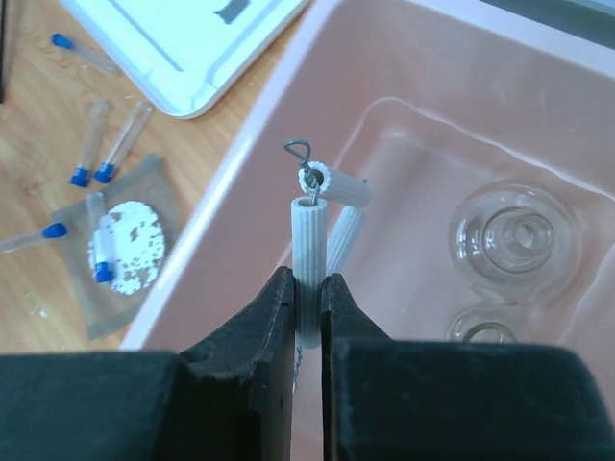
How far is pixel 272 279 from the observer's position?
0.131 metres

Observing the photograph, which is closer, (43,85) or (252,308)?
(252,308)

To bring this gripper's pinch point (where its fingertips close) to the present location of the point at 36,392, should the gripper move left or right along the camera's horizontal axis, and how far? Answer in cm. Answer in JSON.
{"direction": "left", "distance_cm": 2.2}

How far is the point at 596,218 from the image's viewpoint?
0.249 m

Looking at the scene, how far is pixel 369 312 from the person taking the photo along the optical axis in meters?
0.312

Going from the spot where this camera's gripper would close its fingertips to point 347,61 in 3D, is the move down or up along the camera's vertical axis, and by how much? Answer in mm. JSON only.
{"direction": "up", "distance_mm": 109}

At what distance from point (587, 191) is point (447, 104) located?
0.103 meters

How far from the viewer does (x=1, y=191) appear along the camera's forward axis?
42.6 centimetres

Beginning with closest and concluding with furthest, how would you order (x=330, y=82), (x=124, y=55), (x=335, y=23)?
1. (x=335, y=23)
2. (x=330, y=82)
3. (x=124, y=55)

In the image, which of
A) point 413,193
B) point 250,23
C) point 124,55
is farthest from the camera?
point 124,55

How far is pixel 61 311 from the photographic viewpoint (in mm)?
390

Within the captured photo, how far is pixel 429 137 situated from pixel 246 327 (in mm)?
253

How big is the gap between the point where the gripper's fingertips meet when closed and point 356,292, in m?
0.173

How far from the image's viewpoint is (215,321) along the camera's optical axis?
0.250m

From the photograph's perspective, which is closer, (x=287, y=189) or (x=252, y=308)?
(x=252, y=308)

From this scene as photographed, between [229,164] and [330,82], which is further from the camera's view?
[330,82]

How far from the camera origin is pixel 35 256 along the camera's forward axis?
1.329ft

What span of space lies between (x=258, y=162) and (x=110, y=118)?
0.266 meters

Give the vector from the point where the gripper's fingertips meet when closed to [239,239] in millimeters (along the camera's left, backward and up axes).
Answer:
(38, -76, 12)

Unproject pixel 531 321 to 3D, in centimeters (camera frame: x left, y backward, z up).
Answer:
(-15.6, -27.8, -6.3)

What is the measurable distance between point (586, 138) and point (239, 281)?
0.206 metres

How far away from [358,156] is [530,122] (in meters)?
0.125

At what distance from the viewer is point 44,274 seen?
40.0 centimetres

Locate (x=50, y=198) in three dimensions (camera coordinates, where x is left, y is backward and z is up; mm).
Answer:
(249, -409, 31)

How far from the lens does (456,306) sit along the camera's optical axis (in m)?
0.295

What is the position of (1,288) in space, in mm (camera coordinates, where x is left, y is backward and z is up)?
(297, -412, -56)

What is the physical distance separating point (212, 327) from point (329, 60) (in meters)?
0.166
